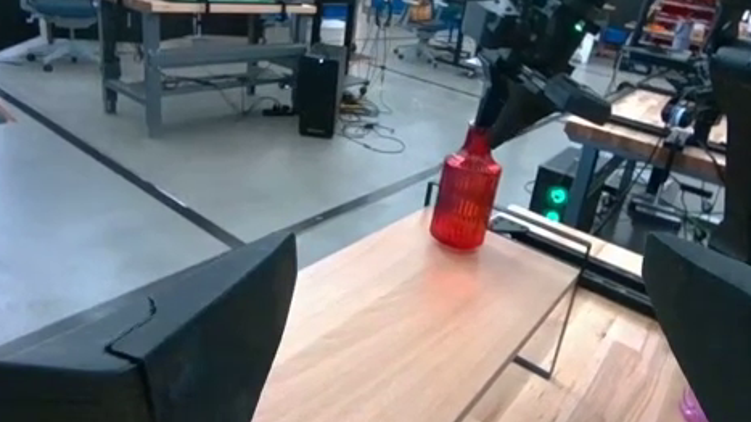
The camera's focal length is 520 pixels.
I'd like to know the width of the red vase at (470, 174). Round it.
6 cm
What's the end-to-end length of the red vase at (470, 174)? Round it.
13 cm
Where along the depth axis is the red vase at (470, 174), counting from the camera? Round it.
52 cm
